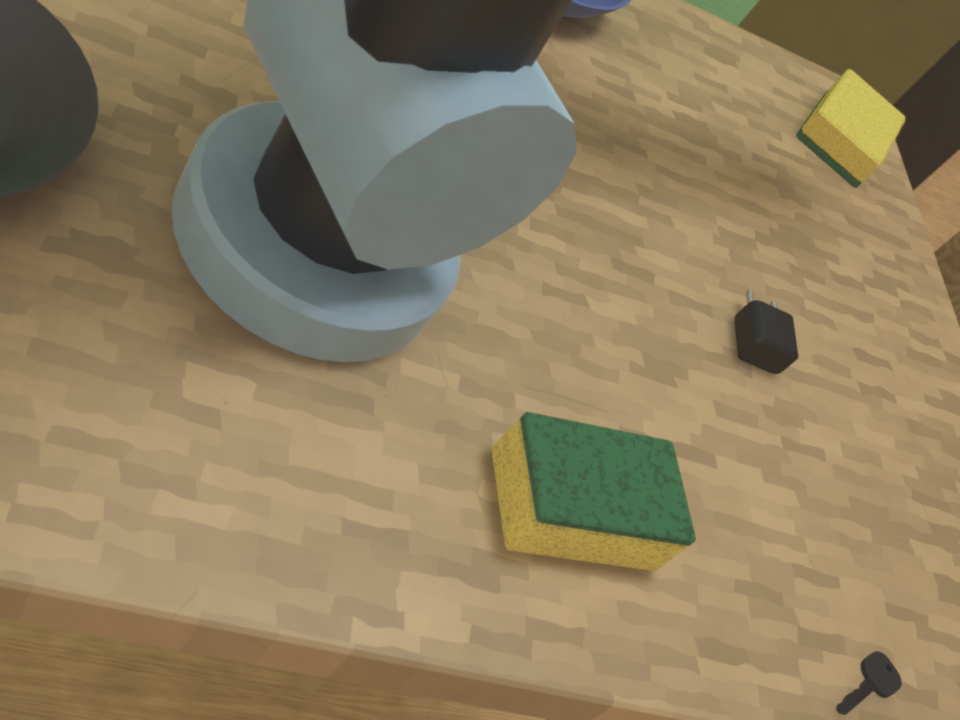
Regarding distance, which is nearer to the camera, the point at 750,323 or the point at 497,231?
the point at 497,231

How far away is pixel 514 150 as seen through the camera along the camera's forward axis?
50.7 cm

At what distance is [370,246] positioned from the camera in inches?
20.59

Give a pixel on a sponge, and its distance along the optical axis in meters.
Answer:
[590, 493], 0.570 meters

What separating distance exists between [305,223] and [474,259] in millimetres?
145

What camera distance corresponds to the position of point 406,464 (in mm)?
572

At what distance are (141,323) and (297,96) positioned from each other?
4.89 inches

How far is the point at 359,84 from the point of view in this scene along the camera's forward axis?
484mm

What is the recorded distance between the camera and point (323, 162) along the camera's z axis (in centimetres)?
50.5

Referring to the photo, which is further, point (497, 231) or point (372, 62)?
point (497, 231)

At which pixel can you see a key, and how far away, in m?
(874,680), 0.640 m

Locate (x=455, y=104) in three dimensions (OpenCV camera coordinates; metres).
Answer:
(-0.009, -0.099, 0.472)

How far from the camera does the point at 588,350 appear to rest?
682 mm

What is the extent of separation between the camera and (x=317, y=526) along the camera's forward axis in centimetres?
52.9

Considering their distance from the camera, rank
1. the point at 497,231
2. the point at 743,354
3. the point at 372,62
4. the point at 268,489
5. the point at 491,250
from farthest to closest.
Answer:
1. the point at 743,354
2. the point at 491,250
3. the point at 497,231
4. the point at 268,489
5. the point at 372,62

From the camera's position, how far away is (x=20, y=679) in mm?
1351

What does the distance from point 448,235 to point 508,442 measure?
10.8cm

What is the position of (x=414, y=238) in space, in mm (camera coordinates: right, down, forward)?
(-29, -53, 534)

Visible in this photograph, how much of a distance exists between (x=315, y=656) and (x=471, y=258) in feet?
0.842
